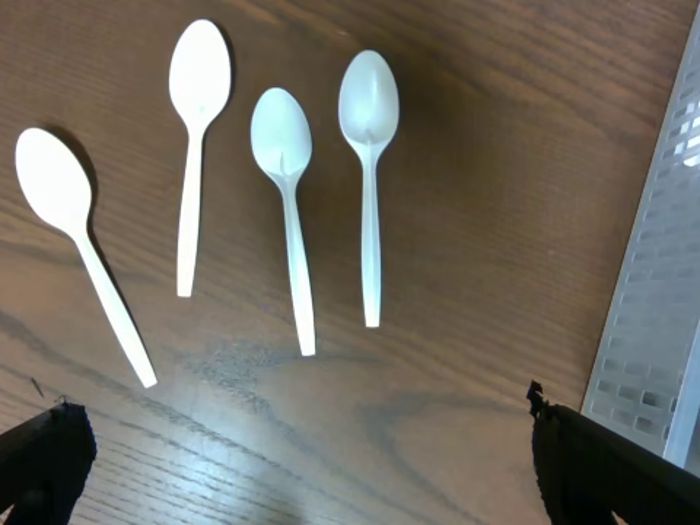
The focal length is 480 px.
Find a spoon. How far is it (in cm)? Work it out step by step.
Pixel: (51, 175)
Edge pixels: (28, 130), (154, 382)
Size in pixels = √((154 - 28)² + (382 - 130)²) = 282 px
Physical size ≈ 16.9 cm
Distance = focal length × physical size / size in pixels = 480 × 16.9 / 282 = 28.8 cm
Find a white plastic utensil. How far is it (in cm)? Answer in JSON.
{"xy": [201, 70], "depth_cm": 29.1}
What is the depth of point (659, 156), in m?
0.299
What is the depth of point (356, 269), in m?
0.293
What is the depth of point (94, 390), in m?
0.284
